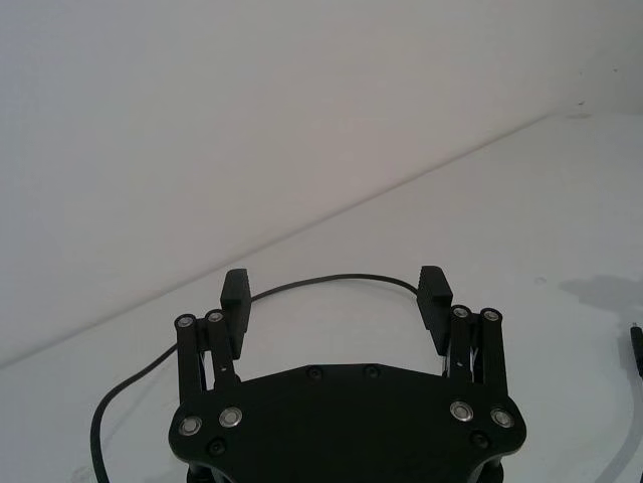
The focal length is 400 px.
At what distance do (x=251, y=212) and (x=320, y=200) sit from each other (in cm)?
9.9

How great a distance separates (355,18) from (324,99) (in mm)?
95

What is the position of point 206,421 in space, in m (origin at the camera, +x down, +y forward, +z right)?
(0.045, 0.100, -0.029)

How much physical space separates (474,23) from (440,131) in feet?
0.48

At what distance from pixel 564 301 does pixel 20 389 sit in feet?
1.59

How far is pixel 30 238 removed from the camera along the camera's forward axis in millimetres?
372

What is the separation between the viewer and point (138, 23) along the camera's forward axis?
34.6cm

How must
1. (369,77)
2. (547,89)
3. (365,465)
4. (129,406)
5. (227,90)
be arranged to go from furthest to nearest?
(547,89) > (369,77) > (227,90) > (129,406) > (365,465)

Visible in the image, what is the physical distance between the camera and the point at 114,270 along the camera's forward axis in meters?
0.42

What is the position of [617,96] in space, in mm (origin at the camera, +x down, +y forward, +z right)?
(-284, 758, 575)

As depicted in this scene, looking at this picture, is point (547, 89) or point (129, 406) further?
point (547, 89)

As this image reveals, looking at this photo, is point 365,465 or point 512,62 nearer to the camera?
point 365,465

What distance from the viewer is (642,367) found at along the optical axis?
24.9cm

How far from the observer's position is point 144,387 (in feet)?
1.11

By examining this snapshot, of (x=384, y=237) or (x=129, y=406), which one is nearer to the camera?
(x=129, y=406)

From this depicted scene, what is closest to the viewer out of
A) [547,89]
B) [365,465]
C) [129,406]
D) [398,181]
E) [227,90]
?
[365,465]

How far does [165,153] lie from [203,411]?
13.78 inches

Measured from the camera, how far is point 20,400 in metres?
0.35

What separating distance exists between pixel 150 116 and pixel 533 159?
50.3 cm

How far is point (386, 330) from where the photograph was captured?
1.015ft

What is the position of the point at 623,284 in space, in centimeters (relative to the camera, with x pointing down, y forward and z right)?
(3.3, 31.6, 24.5)

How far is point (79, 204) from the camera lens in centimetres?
38.1

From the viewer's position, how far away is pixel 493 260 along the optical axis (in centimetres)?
36.6
